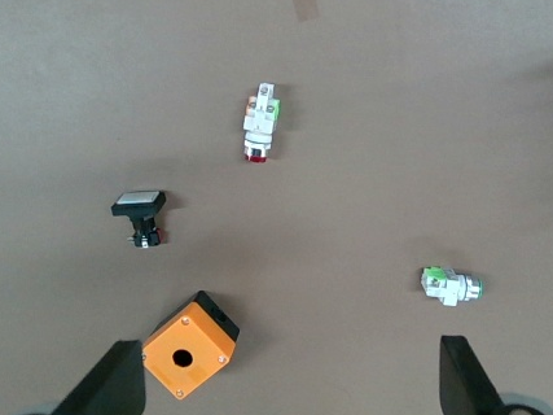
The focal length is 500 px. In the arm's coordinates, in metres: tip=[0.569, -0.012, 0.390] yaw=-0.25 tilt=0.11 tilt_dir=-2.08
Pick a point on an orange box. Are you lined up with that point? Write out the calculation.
Orange box: at (191, 344)
Going straight down, the gripper lands at: (327, 146)
Offset right in the picture ≈ -0.145 m
Offset up in the picture ≈ -0.198 m
Picture right, in the arm's axes = (cos(yaw), sin(yaw)) = (cos(-0.25), sin(-0.25)) = (0.969, -0.247)
Picture up, in the arm's axes = (-sin(yaw), cos(yaw)) = (0.247, 0.969)
Move = offset right × picture right + offset up × picture up = -0.145 × (0.969, -0.247) + (-0.198) × (0.247, 0.969) = (-0.189, -0.156) m
Goal = tip + move = (0.569, -0.012) + (-0.189, -0.156) = (0.380, -0.168) m
Distance to move = √((-0.189)² + (-0.156)²) = 0.245 m
Lined up (within 0.02 m)? 0.245 ≥ 0.02, so no
